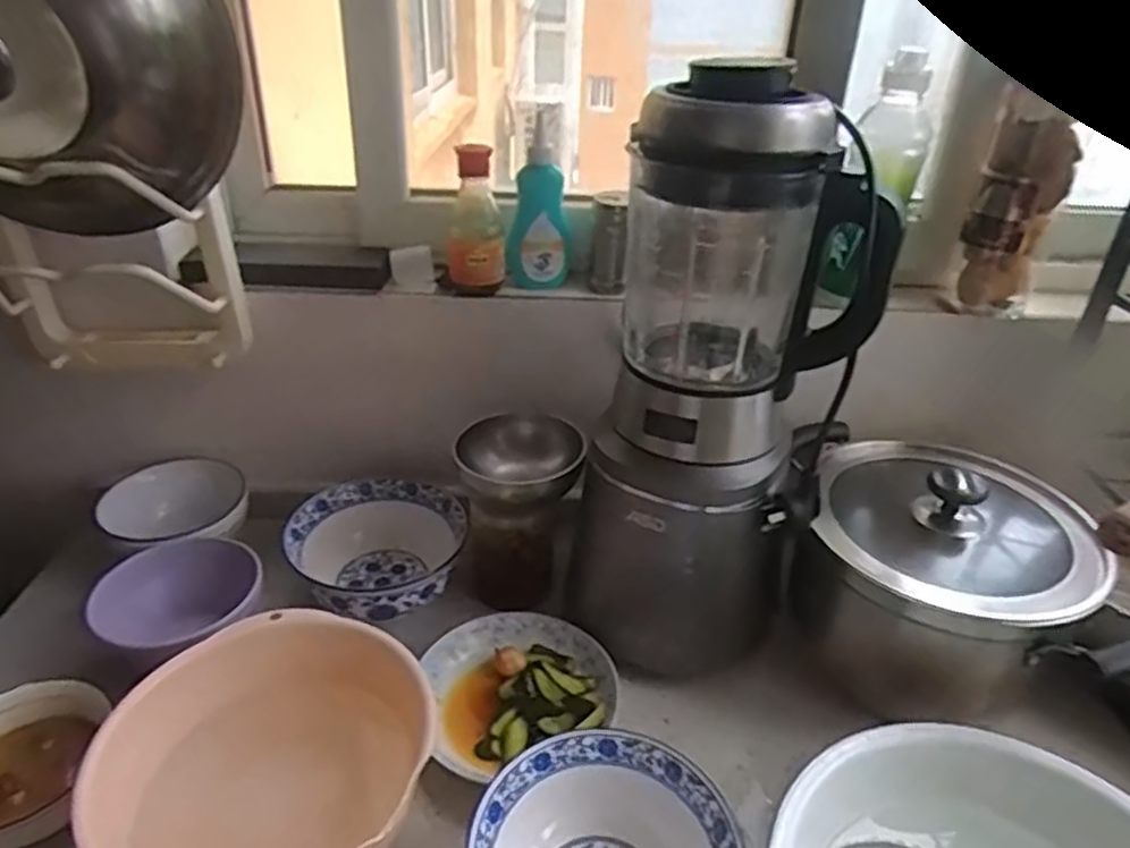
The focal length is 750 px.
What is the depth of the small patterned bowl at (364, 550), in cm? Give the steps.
Opposite edges: (281, 547), (462, 547)
Actual span ≈ 17.8 cm
Span in the image = 462 - 281 = 181 px
Depth = focal length · actual span / span in the image = 750 · 17.8 / 181 = 73.8 cm
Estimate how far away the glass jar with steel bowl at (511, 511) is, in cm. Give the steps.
Opposite edges: (519, 413), (519, 610)
Actual span ≈ 19.3 cm
Span in the image = 610 - 413 = 197 px
Depth = focal length · actual span / span in the image = 750 · 19.3 / 197 = 73.5 cm
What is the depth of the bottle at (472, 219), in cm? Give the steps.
Opposite edges: (476, 143), (475, 295)
Actual span ≈ 14.4 cm
Span in the image = √((476 - 475)² + (295 - 143)²) = 152 px
Depth = focal length · actual span / span in the image = 750 · 14.4 / 152 = 71.1 cm
